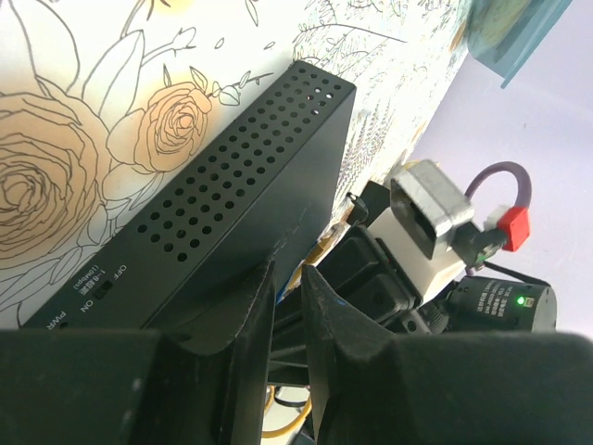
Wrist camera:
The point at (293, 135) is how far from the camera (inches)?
About 4.6 inches
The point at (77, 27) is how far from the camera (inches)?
About 2.5 inches
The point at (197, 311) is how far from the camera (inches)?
About 4.3 inches
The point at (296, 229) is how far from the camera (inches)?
About 6.3 inches
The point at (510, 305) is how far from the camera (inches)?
About 9.1 inches
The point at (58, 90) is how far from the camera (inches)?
About 2.6 inches
